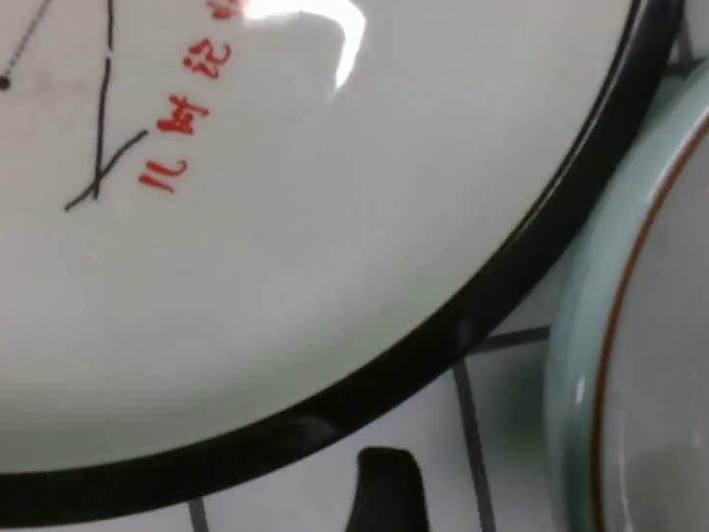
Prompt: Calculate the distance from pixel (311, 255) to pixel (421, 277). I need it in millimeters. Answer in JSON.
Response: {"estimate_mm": 16}

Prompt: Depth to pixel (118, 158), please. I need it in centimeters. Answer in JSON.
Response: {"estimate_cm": 12.2}

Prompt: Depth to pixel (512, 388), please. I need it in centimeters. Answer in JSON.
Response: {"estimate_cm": 14.5}

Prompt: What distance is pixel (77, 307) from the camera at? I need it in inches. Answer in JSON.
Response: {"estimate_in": 4.8}

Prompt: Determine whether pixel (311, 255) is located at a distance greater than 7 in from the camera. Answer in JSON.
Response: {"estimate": false}

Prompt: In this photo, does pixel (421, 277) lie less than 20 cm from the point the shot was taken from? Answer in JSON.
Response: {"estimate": true}

